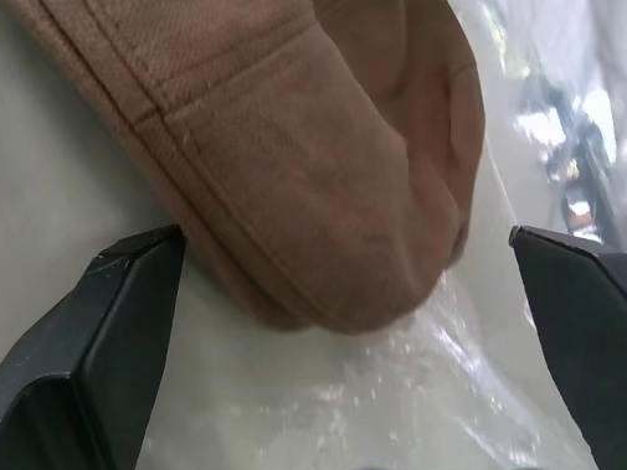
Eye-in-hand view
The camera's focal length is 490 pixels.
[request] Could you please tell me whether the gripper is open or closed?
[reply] It is open.
[request] camera-to-point (253,444) minus camera-to-point (216,187)? Roughly is fine.
[reply] approx. 3 centimeters
[request] whats closer to the camera point (589,366) or point (376,372)
[reply] point (589,366)
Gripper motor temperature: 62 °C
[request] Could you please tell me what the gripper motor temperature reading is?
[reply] The gripper motor temperature is 62 °C.
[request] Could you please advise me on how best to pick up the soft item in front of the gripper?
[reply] Gently pinch a fold of the fabric.
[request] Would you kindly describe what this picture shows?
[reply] A piece of brown fabric with stitched seams lies on a pale surface beside some shiny clear plastic, with a dark gripper finger on each side of the view.
